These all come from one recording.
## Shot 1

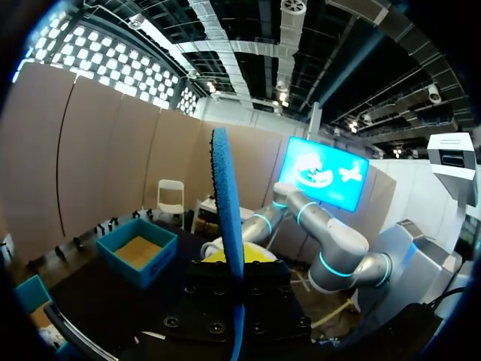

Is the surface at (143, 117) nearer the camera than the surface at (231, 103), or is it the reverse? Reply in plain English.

Of the surface at (143, 117) and the surface at (231, 103), nearest the camera position is the surface at (143, 117).

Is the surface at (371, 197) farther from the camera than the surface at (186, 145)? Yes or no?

No.

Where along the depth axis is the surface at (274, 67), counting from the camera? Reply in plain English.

Looking through the camera, the surface at (274, 67) is about 13.0 ft away.

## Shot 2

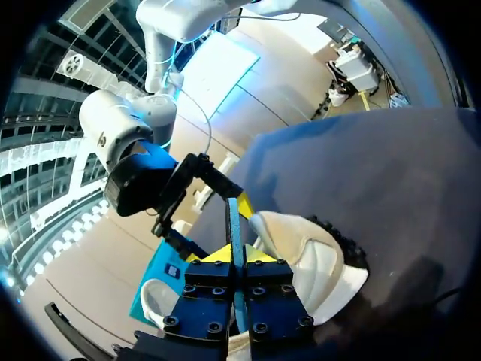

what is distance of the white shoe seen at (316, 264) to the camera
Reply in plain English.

Relative to the camera, the white shoe seen at (316, 264) sits at a depth of 0.3 ft.

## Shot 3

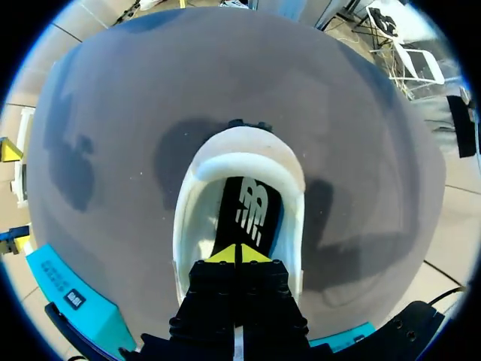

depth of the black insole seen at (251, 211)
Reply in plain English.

Judging by eye, the black insole seen at (251, 211) is 0.4 ft from the camera.

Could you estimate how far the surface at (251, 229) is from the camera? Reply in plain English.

The estimated depth of the surface at (251, 229) from the camera is 0.4 ft.

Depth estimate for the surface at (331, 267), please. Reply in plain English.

Relative to the camera, the surface at (331, 267) sits at a depth of 0.6 ft.

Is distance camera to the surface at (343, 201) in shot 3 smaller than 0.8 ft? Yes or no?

Yes.

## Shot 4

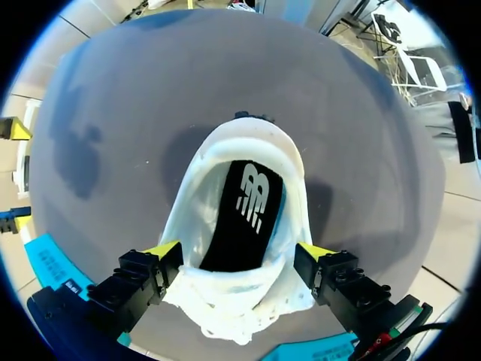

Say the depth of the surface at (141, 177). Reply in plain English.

The distance between the lens and the surface at (141, 177) is 0.6 ft.

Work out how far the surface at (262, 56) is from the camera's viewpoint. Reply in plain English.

The surface at (262, 56) lies at roughly 0.5 ft from the camera.

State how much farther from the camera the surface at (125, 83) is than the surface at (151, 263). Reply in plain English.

Along the viewing axis, the surface at (125, 83) lies beyond the surface at (151, 263) by 0.3 ft.

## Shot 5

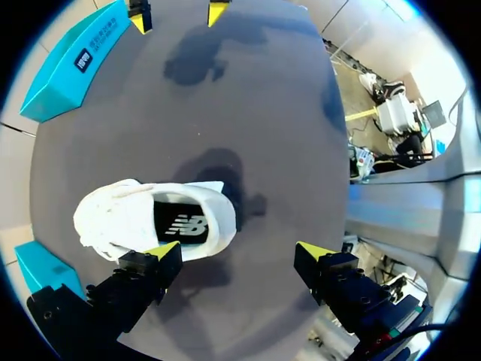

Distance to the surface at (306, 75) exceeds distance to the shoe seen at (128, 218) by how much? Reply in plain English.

The range offset of the surface at (306, 75) beyond the shoe seen at (128, 218) is 0.5 ft.

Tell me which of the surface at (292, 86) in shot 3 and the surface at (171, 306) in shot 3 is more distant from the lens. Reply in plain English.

Between the surface at (292, 86) in shot 3 and the surface at (171, 306) in shot 3, the more distant from the lens is the surface at (171, 306) in shot 3.

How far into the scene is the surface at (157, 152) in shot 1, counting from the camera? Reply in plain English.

From where the picture was taken, the surface at (157, 152) in shot 1 is about 7.5 ft away.

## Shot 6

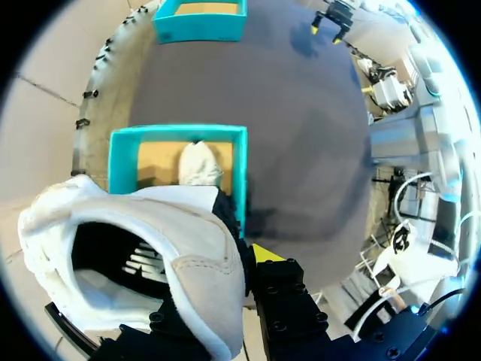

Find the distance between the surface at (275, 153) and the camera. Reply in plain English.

Seen from the camera, the surface at (275, 153) lies at a depth of 1.5 ft.

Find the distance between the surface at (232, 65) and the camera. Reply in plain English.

Relative to the camera, the surface at (232, 65) sits at a depth of 1.4 ft.

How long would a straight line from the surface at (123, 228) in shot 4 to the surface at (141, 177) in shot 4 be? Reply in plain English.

The Euclidean distance from the surface at (123, 228) in shot 4 to the surface at (141, 177) in shot 4 measures 0.3 ft.

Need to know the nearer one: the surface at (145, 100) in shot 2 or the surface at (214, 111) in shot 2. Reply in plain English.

Of the surface at (145, 100) in shot 2 and the surface at (214, 111) in shot 2, the shallower in depth is the surface at (145, 100) in shot 2.

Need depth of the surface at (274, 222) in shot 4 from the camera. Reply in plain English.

The distance from the camera to the surface at (274, 222) in shot 4 is 0.4 ft.

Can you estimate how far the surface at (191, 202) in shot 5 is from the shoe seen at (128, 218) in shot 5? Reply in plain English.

Between the shoe seen at (128, 218) in shot 5 and the surface at (191, 202) in shot 5, the distance is 0.3 ft.

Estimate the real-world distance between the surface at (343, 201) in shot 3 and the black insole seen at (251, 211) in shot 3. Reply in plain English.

Taking depth into account, the surface at (343, 201) in shot 3 and the black insole seen at (251, 211) in shot 3 are 0.5 ft apart.

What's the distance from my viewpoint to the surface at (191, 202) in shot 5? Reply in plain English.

The scene depth at the surface at (191, 202) in shot 5 is 0.7 ft.

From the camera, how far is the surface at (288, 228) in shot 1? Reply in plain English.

The surface at (288, 228) in shot 1 lies at roughly 7.3 ft from the camera.

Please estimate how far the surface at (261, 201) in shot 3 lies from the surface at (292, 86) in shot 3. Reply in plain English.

The surface at (261, 201) in shot 3 and the surface at (292, 86) in shot 3 are 0.5 ft apart.

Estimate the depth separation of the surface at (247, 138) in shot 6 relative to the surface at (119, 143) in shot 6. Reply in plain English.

Relative to the surface at (119, 143) in shot 6, the surface at (247, 138) in shot 6 is further back by 0.5 ft.

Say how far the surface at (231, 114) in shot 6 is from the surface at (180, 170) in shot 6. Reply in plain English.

distance from the surface at (231, 114) in shot 6 to the surface at (180, 170) in shot 6 is roughly 0.7 ft

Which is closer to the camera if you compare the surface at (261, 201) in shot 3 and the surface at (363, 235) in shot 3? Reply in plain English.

Between the surface at (363, 235) in shot 3 and the surface at (261, 201) in shot 3, the nearer to the camera turns out to be the surface at (261, 201) in shot 3.

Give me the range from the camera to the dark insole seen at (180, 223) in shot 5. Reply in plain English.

The scene depth at the dark insole seen at (180, 223) in shot 5 is 0.6 ft.

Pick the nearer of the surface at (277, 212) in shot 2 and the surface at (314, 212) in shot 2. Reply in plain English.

Of the surface at (277, 212) in shot 2 and the surface at (314, 212) in shot 2, the lower depth value goes to the surface at (314, 212) in shot 2.

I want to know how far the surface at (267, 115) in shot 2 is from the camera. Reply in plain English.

The surface at (267, 115) in shot 2 is at a depth of 6.7 ft.

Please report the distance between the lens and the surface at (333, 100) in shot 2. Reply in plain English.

The camera is separated from the surface at (333, 100) in shot 2 by 5.7 ft.

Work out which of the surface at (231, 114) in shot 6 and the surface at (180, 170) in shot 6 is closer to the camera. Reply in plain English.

For the surface at (231, 114) in shot 6 versus the surface at (180, 170) in shot 6, closer to the camera is the surface at (180, 170) in shot 6.

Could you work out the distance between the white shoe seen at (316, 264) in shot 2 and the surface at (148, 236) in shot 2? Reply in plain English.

The white shoe seen at (316, 264) in shot 2 and the surface at (148, 236) in shot 2 sit about 8.6 ft from each other.

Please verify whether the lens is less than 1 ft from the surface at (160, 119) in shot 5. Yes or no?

Yes.

